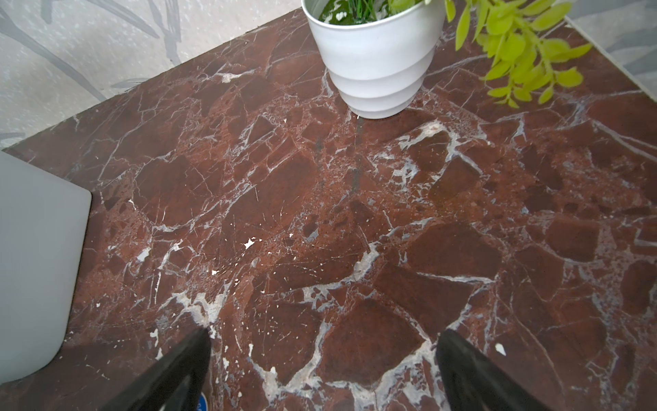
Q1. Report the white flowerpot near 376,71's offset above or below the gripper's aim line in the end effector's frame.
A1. up: 96 mm

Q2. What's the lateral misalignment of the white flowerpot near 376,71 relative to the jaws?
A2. right: 53 mm

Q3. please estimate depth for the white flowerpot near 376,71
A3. 205 mm

